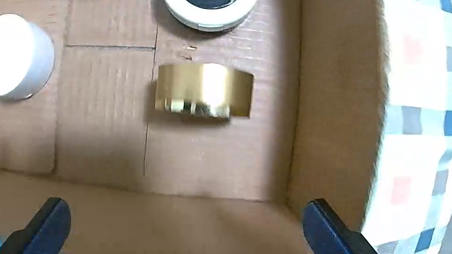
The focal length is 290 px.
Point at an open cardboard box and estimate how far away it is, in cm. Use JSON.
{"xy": [336, 63], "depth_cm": 16.3}
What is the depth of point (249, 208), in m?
0.21
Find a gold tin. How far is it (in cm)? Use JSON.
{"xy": [204, 92], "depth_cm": 16.8}
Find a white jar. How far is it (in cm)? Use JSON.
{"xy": [11, 57], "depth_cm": 18.7}
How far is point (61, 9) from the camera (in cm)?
22.4
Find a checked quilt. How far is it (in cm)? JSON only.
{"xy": [420, 63], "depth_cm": 21.8}
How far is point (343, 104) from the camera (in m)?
0.15
